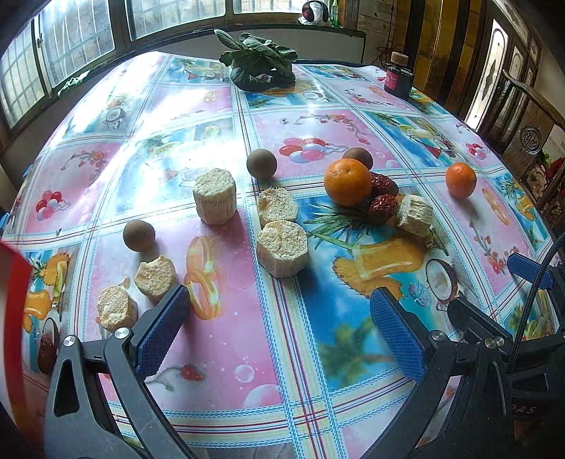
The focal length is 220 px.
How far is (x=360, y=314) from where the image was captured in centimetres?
10.8

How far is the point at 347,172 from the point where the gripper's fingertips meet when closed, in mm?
85

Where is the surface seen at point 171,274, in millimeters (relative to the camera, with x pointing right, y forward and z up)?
(-60, 108, -24)

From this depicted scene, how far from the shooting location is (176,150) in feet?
0.63

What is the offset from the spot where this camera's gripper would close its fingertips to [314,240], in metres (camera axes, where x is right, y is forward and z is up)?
(0.022, 0.004, 0.028)

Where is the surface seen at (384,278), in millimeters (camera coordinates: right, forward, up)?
(64, 120, -29)

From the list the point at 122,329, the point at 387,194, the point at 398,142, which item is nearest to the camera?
the point at 122,329

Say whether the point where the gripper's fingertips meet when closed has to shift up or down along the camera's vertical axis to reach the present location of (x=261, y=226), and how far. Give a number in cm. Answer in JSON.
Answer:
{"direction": "up", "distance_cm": 3.8}

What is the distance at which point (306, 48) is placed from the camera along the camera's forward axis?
2.903 feet

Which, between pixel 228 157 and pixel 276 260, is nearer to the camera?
pixel 276 260

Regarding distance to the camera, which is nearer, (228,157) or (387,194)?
(387,194)

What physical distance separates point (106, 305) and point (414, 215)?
0.654ft

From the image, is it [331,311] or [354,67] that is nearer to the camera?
[331,311]

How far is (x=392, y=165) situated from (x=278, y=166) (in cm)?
10.9

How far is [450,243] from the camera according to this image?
13.3 centimetres

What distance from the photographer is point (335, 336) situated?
3.99 inches

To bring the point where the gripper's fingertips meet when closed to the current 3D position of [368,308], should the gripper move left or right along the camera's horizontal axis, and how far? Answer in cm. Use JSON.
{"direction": "right", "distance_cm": 5.0}

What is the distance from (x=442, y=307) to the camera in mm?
106

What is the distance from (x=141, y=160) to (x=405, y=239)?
255mm

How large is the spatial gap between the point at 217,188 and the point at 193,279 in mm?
56

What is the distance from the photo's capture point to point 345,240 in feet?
0.44

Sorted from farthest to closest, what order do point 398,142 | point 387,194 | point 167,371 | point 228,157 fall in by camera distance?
1. point 398,142
2. point 228,157
3. point 387,194
4. point 167,371

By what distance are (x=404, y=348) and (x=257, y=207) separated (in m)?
0.11

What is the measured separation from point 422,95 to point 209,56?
3.317ft

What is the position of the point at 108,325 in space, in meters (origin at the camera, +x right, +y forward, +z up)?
(-0.096, 0.085, -0.053)

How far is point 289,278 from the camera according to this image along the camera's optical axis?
0.395 feet

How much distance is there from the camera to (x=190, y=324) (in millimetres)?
103
